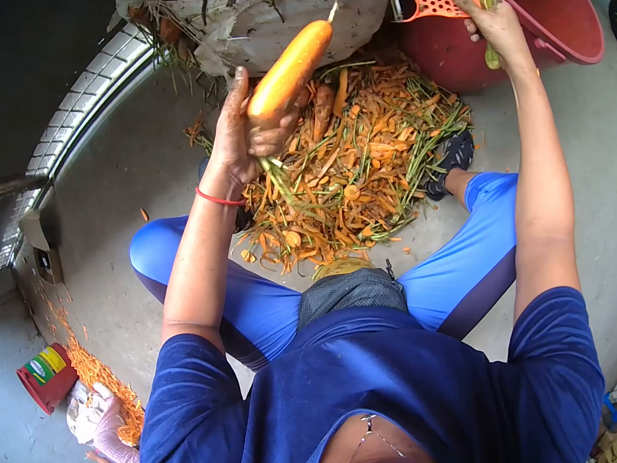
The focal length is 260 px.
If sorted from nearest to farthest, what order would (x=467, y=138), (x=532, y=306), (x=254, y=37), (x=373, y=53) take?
1. (x=532, y=306)
2. (x=254, y=37)
3. (x=373, y=53)
4. (x=467, y=138)

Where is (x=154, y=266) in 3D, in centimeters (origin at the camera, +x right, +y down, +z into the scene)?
(-22.3, 4.9, 33.1)

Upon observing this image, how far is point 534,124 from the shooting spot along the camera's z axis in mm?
195

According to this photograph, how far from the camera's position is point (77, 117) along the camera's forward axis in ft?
2.489

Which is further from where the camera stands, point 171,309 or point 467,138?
point 467,138

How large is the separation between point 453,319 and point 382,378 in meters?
0.245

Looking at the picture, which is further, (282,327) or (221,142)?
(282,327)

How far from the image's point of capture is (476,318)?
0.368 metres

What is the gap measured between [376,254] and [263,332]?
1.718ft

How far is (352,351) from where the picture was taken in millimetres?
246

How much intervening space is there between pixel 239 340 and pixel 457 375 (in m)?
0.333

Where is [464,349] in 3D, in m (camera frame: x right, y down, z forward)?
(0.162, 0.122, 0.218)

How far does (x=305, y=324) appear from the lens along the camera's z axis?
0.441 metres

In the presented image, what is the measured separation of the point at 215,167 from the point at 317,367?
0.237 metres

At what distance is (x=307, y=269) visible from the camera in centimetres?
86.2

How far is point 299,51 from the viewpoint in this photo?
0.235 m

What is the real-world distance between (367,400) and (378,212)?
598 millimetres

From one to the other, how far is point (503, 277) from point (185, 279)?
0.456 metres

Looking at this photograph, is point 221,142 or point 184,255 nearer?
point 221,142

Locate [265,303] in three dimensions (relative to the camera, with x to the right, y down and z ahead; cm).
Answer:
(-7.2, 12.2, 43.1)

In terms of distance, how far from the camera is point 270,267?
2.886ft

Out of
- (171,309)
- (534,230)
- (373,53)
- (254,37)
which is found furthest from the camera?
(373,53)

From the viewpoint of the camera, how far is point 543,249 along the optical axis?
0.210m
